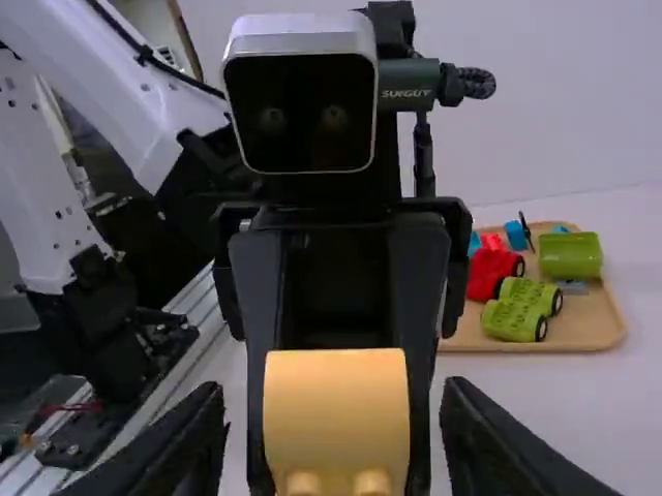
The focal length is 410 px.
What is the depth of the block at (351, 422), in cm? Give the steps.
Physical span: about 3.1 cm
Opposite edges: (263, 422), (409, 422)
Apparent span = 409 - 263 = 146 px
Distance from the camera = focal length * physical span / apparent span = 410 * 3.1 / 146 = 8.7 cm
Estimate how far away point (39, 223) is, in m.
0.335
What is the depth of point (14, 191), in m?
0.320
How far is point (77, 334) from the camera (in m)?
0.384
